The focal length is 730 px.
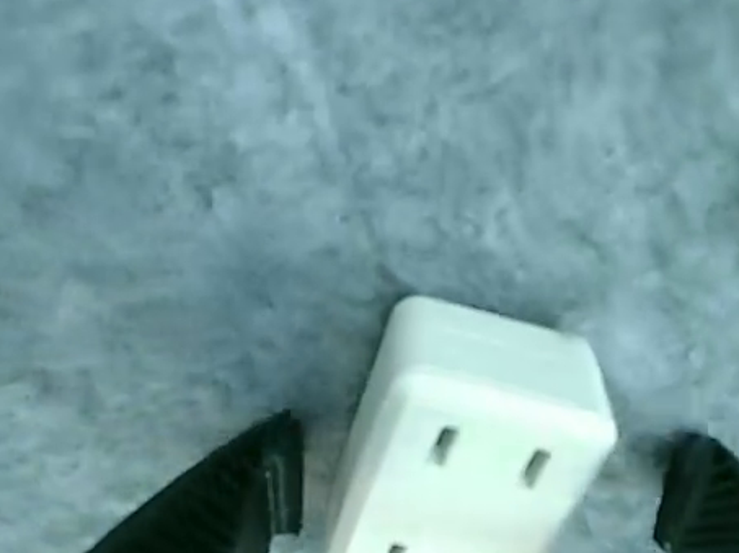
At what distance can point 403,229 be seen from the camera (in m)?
0.10

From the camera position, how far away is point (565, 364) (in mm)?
102

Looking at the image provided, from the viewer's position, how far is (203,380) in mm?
115

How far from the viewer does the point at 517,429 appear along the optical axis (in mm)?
93

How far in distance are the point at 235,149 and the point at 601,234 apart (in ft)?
0.17

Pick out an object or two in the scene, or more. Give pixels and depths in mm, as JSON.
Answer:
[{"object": "white outlet block", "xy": [465, 468], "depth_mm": 96}]

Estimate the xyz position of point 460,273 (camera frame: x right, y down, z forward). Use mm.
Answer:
(13, 0, 107)

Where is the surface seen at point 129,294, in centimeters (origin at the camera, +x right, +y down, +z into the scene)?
(-3.5, 0.3, 10.9)

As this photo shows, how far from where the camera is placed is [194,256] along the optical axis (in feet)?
0.35

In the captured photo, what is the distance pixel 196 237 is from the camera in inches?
4.12

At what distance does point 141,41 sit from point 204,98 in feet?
0.03

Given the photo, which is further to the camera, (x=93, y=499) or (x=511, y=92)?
(x=93, y=499)

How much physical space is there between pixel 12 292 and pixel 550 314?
8.0 cm

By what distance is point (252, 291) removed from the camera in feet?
0.35

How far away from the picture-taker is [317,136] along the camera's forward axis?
99 millimetres

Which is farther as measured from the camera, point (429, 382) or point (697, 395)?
point (697, 395)

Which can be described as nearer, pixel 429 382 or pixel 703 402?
pixel 429 382

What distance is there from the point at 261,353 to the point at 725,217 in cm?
7.0
